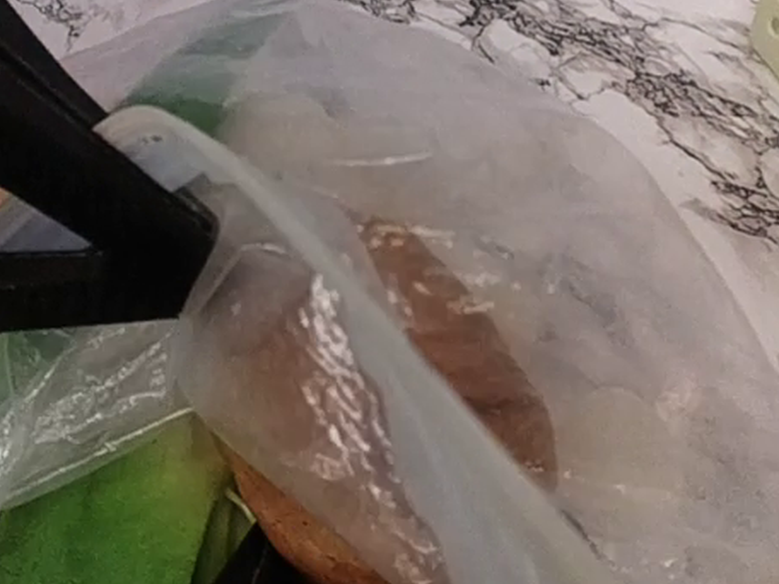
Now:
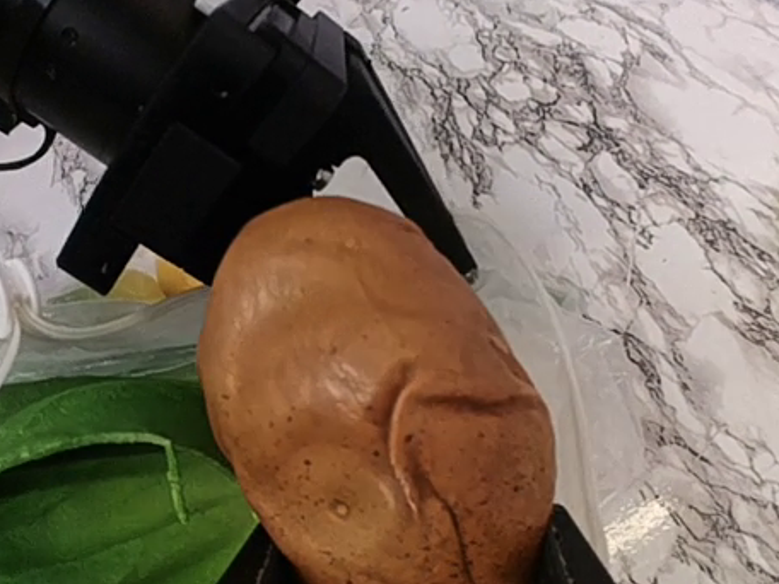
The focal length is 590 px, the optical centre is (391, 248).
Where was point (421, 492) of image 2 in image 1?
moved
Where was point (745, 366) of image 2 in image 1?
[745, 271]
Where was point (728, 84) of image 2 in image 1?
out of view
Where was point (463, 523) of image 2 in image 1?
moved
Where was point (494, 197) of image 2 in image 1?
[355, 113]
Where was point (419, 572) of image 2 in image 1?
moved
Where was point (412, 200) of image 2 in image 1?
[32, 178]
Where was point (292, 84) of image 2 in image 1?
moved
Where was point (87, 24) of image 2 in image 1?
moved
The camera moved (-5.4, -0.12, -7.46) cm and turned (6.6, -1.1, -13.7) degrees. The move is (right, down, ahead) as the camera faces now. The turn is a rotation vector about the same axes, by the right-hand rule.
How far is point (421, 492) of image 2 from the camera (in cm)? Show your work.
Match in image 1: it moved, so can't triangulate
Depth ≈ 7.3 cm
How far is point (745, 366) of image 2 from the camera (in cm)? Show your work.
Match in image 1: (745, 271)
Lens distortion: too large to triangulate
Depth ≈ 23.8 cm
